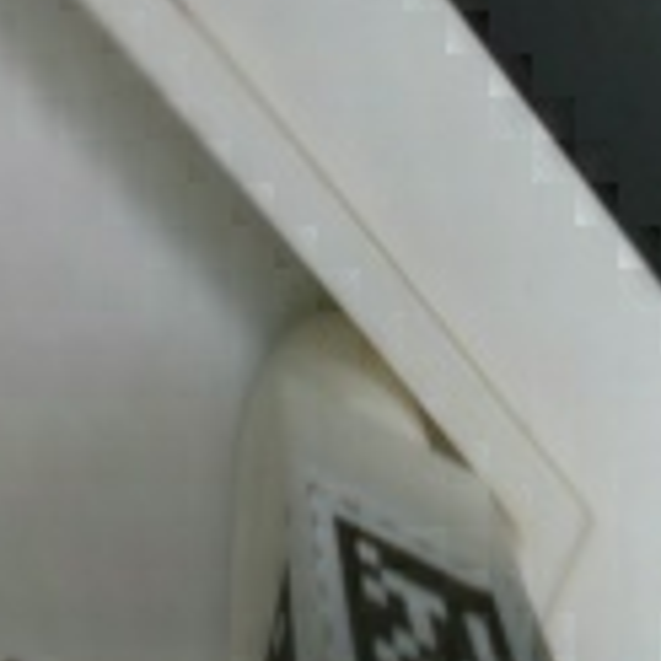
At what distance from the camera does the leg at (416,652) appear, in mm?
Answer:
Close to 84 millimetres.
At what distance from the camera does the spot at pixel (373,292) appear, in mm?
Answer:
Close to 115 millimetres.
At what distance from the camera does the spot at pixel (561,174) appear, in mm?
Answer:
Close to 116 millimetres.
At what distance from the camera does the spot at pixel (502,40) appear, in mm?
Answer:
Close to 141 millimetres.
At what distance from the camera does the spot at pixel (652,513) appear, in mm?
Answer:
Close to 125 millimetres.
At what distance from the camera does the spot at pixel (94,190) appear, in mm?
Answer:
Close to 135 millimetres.
